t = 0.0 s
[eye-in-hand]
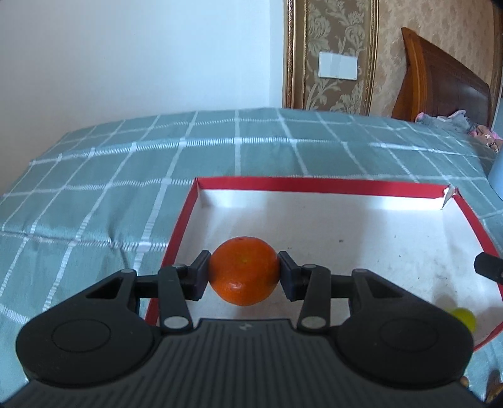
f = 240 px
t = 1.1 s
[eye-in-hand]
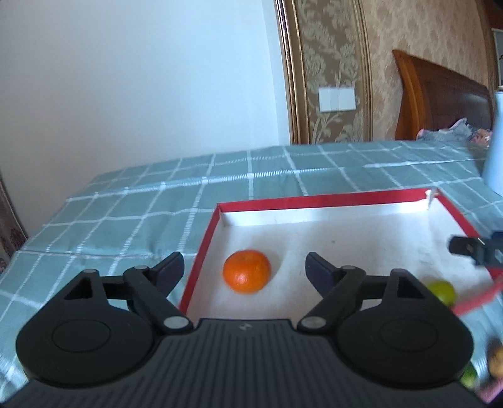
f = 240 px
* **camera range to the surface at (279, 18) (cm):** 59
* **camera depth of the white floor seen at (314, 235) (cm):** 27
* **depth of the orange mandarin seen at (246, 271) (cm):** 19
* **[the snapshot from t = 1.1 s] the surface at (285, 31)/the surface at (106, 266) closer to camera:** surface at (106, 266)
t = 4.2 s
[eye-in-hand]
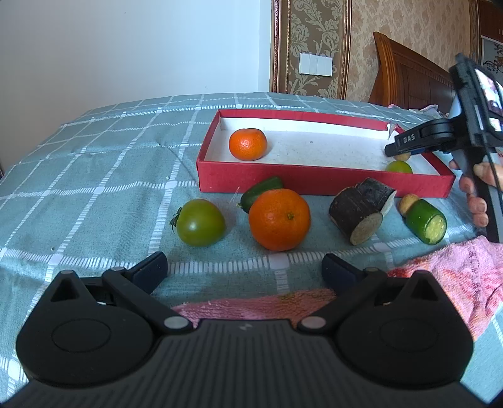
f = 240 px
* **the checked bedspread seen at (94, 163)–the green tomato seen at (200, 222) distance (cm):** 23
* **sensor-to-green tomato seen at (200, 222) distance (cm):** 15
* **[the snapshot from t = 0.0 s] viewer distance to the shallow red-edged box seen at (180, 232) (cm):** 18
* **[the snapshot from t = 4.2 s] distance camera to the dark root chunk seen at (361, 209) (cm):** 16
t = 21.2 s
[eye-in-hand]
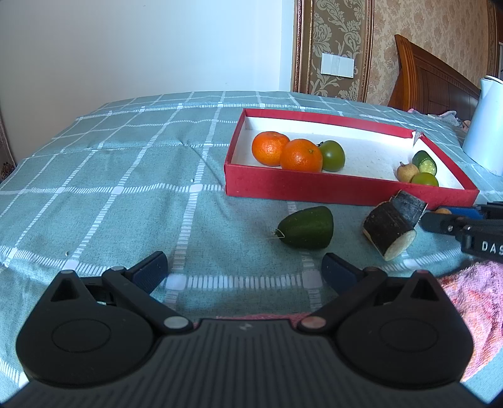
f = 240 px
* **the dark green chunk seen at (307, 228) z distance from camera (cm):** 15
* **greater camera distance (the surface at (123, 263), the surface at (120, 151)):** surface at (120, 151)
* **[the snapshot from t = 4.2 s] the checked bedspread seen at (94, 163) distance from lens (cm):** 27
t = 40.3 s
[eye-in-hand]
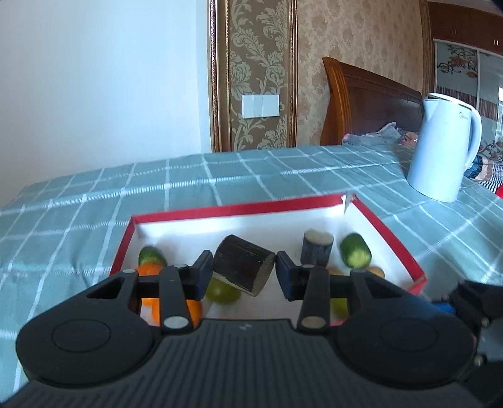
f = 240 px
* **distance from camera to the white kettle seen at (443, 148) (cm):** 35
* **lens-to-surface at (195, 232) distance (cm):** 30
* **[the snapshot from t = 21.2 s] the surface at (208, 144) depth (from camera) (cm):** 31
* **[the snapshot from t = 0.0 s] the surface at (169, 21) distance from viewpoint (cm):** 51
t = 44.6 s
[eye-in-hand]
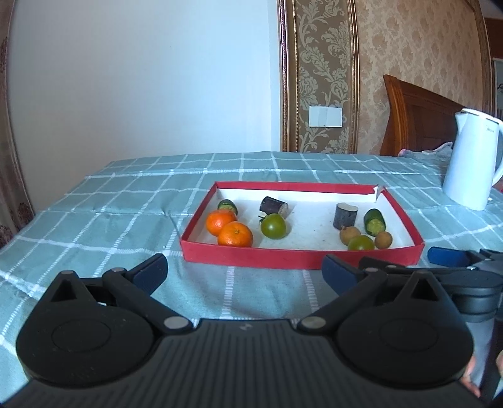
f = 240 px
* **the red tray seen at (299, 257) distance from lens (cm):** 25
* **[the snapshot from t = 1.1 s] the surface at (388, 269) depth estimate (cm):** 20
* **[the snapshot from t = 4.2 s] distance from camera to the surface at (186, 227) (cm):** 15
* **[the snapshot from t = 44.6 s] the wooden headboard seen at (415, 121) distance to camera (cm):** 99
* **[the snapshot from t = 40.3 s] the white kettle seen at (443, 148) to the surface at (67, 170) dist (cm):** 107
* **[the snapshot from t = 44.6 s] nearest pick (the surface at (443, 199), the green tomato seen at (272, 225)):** green tomato seen at (272, 225)
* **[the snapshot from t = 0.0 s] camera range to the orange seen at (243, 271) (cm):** 12
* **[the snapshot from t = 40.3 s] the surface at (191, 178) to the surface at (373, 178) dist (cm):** 40
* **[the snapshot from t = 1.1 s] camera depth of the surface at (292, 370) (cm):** 4
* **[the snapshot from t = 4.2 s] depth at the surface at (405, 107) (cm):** 103
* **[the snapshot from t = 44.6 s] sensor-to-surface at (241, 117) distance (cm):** 92
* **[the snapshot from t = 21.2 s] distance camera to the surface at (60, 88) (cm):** 60
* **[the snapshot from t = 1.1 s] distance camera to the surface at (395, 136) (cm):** 98
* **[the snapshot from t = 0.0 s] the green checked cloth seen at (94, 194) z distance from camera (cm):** 26
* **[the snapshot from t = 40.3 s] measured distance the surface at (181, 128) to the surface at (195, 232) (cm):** 61
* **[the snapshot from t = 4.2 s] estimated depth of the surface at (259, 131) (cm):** 26
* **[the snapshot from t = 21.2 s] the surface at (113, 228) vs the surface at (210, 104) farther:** surface at (210, 104)
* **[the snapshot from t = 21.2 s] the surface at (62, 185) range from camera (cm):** 23
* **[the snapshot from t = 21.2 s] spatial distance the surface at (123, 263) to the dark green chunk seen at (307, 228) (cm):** 13
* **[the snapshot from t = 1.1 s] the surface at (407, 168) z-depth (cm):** 40
